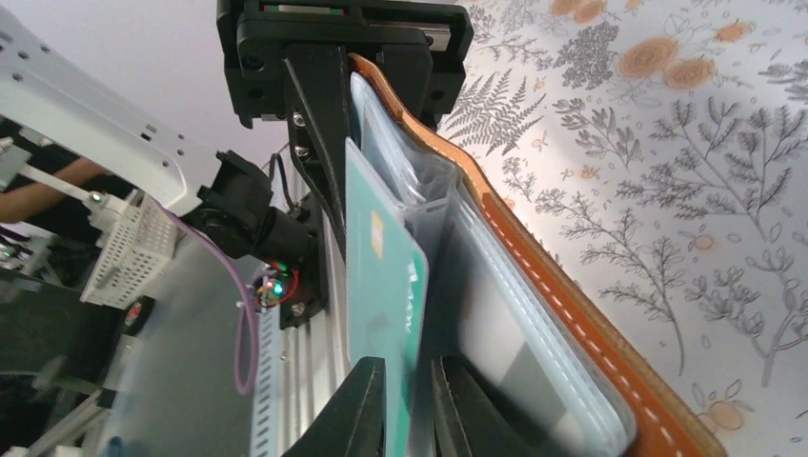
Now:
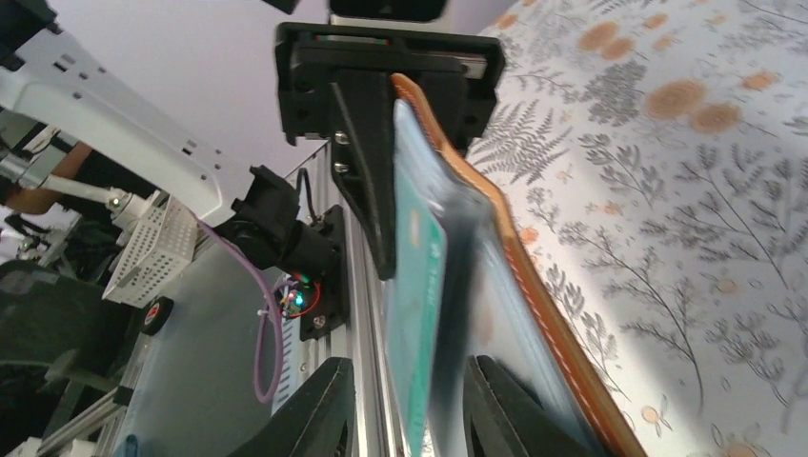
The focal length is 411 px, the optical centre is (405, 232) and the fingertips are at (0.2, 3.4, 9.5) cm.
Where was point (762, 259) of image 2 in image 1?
[739, 212]
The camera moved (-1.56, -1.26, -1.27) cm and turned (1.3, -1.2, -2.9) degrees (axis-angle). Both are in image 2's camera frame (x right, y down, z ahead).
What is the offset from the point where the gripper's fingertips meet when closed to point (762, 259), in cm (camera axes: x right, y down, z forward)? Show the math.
Same point in image 1: (739, 212)
Lens distortion: small
With the camera's turn undone = (739, 212) rotated by (-1.3, 1.2, 2.9) degrees = (754, 238)
Parallax in y = 238 - 259 = -21 px
Pixels from centre = 238 - 232 = 6 px
Depth = (focal length × move down - pixels from centre × move ahead) / parallax = (411 × (-1.26) - 6 × (-1.27)) / (-21) = (-517.86 - (-7.62)) / (-21) = -510.24 / (-21) = 24.3 cm
Right of the camera ≈ 21.4 cm
Down from the camera ≈ 1.6 cm
Offset = (right, down, depth) - fingertips = (21.4, 1.6, 24.3) - (0.2, 3.4, 9.5) = (21.2, -1.8, 14.8) cm
Between the fingers? no
